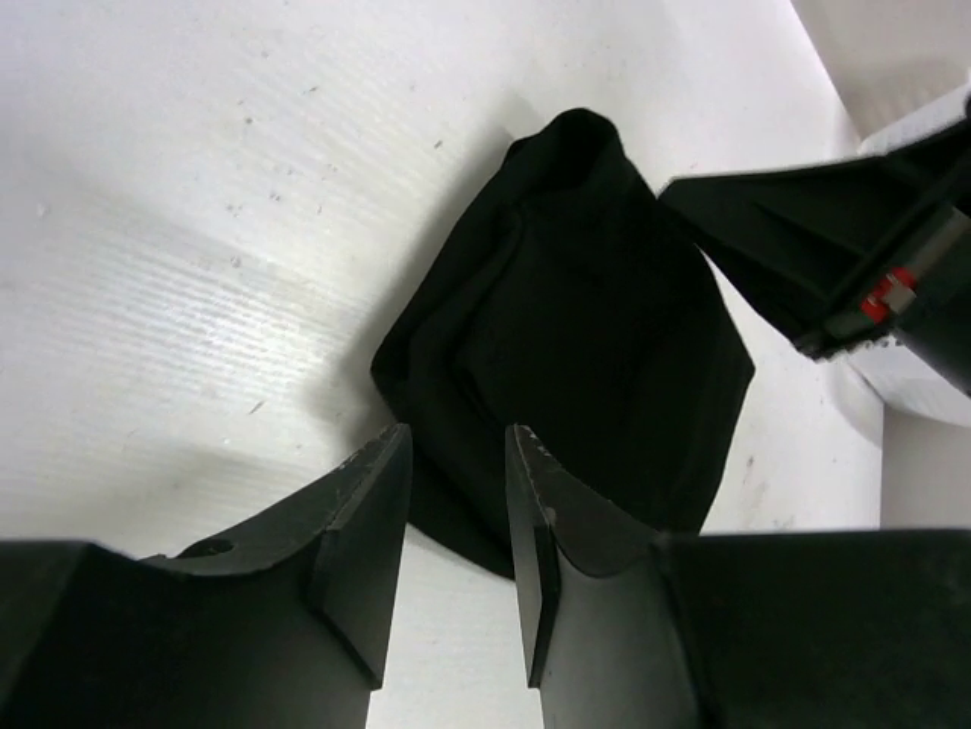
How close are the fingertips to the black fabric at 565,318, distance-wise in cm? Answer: 11.9 cm
